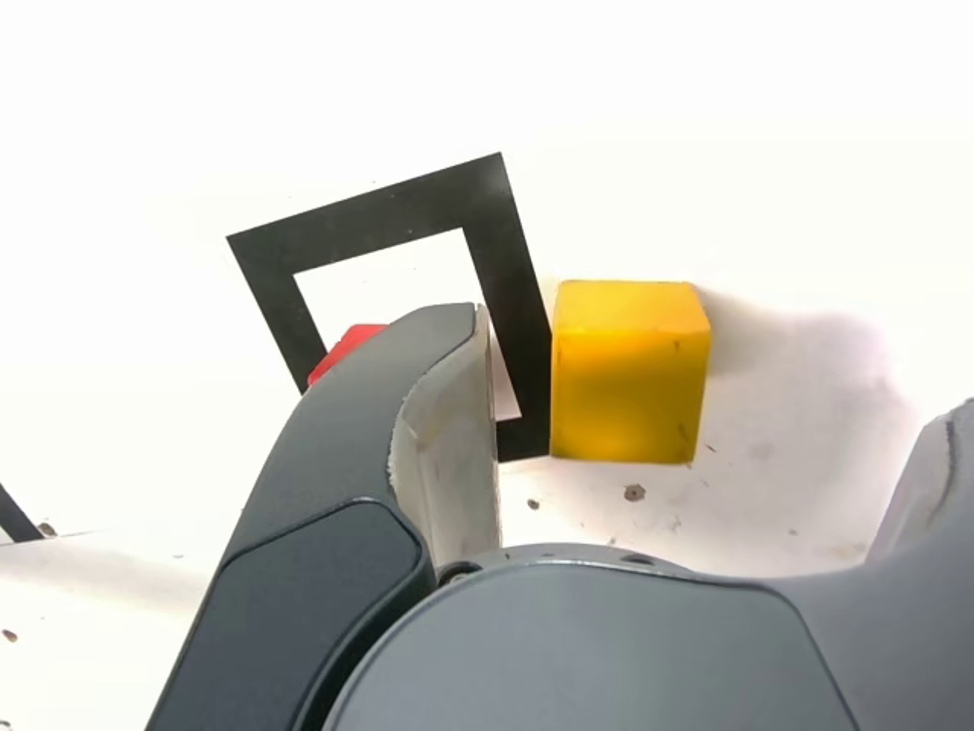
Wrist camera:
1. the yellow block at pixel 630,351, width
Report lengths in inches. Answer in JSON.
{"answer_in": 1.5}
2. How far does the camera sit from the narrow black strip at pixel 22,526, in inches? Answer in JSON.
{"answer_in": 11.3}
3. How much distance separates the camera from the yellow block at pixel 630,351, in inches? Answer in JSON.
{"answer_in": 5.9}
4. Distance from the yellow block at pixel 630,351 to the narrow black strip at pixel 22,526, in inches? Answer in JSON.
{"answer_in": 12.1}
